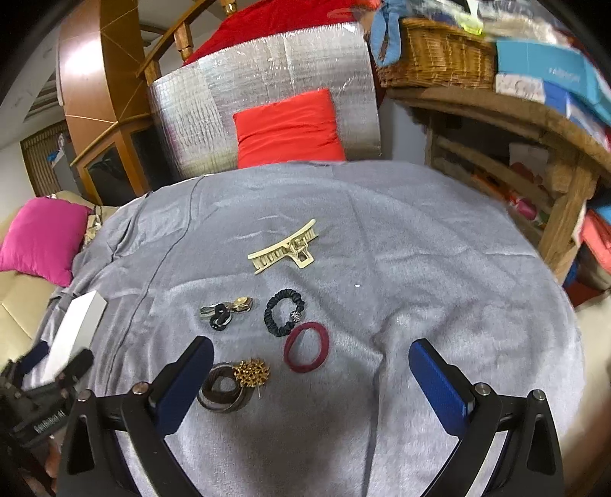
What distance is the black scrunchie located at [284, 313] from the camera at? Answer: around 27.4 centimetres
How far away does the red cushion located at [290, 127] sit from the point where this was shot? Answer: around 76.1 centimetres
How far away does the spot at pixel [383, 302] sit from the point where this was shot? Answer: around 27.0 centimetres
